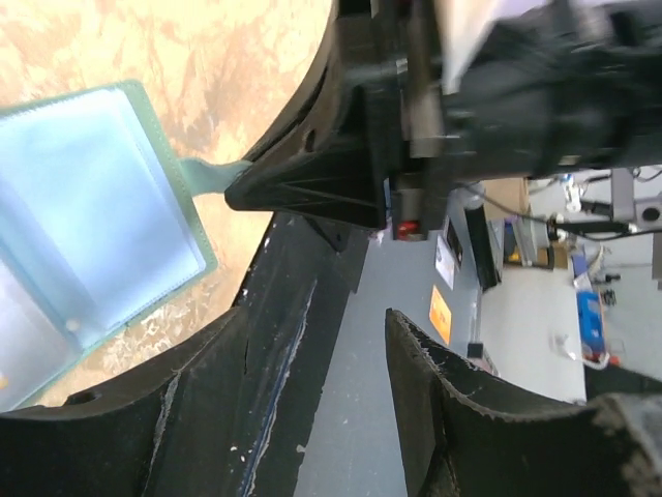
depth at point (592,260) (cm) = 266.9
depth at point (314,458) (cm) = 30.7
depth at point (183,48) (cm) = 24.7
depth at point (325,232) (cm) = 34.6
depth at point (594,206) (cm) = 130.0
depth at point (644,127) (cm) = 12.7
